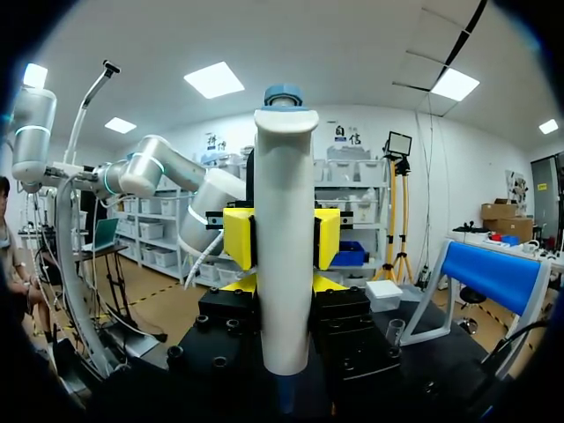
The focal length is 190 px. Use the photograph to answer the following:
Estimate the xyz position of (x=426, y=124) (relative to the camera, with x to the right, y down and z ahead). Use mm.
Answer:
(2187, -1258, 2060)

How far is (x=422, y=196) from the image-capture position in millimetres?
2063

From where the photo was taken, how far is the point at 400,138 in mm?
1444

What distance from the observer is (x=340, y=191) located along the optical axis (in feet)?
7.313

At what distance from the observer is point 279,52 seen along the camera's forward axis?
1.400 metres

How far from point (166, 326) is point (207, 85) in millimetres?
2697

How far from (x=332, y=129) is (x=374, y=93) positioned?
2.661ft

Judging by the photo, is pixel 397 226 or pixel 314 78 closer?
pixel 314 78

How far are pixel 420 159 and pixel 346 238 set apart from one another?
157.7 centimetres

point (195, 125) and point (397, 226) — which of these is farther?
point (195, 125)

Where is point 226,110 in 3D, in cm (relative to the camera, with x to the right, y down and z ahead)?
(-95.0, -151.4, 257.7)

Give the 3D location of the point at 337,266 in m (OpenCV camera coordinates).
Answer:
(0.507, 0.601, 1.727)

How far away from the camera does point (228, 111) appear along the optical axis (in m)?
2.628

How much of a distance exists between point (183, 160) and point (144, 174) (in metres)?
0.155

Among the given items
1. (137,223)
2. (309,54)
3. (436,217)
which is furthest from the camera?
(137,223)

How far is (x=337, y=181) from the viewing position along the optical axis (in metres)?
1.815

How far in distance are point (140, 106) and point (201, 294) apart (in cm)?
295.7

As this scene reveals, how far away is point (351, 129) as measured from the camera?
2.318 m

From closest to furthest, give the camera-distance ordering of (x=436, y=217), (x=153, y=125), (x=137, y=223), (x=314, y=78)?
1. (x=314, y=78)
2. (x=436, y=217)
3. (x=137, y=223)
4. (x=153, y=125)

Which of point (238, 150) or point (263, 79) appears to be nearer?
point (263, 79)

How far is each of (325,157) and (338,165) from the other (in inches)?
22.89

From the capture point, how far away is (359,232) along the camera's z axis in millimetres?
2257

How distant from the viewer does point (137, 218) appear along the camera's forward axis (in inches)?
96.42
